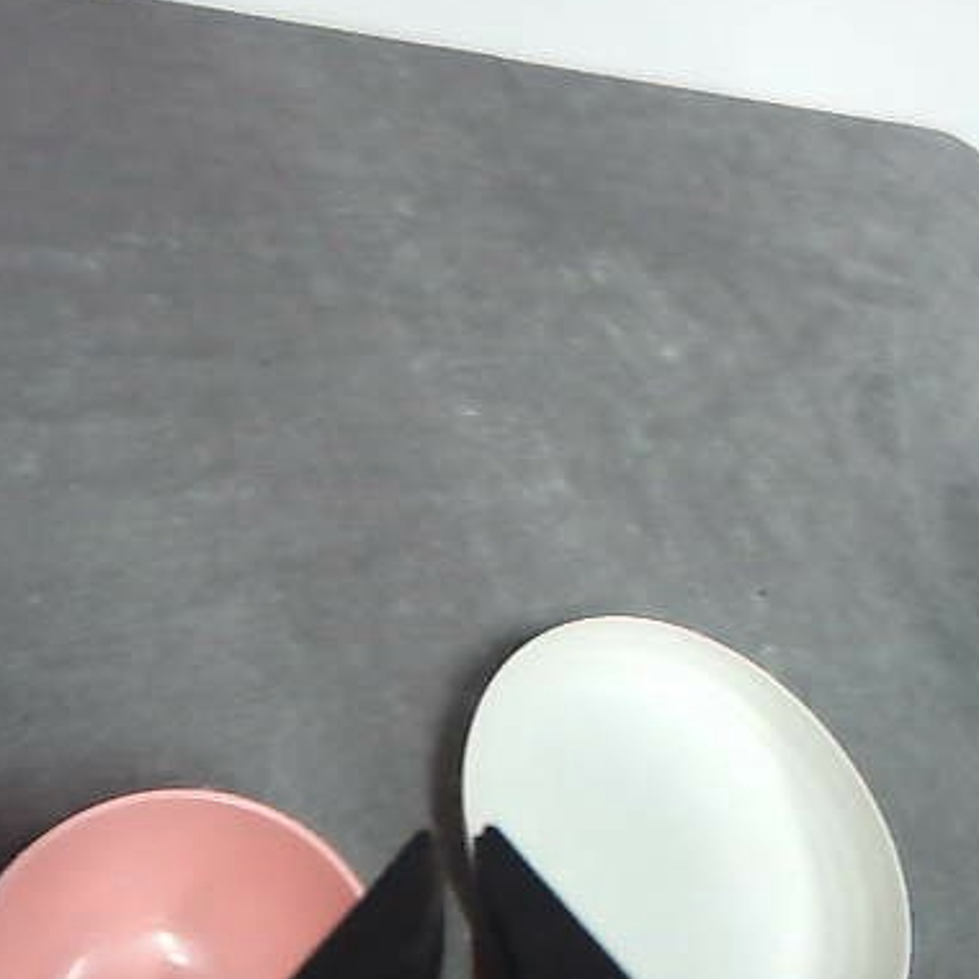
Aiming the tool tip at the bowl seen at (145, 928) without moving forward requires 10.0 centimeters left and 15.9 centimeters down.
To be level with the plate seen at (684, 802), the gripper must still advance 32.8 centimeters.
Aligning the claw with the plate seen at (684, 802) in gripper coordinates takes 9.4 centimeters right and 19.0 centimeters down.
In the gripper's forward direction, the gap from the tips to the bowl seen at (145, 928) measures 20.2 centimeters.
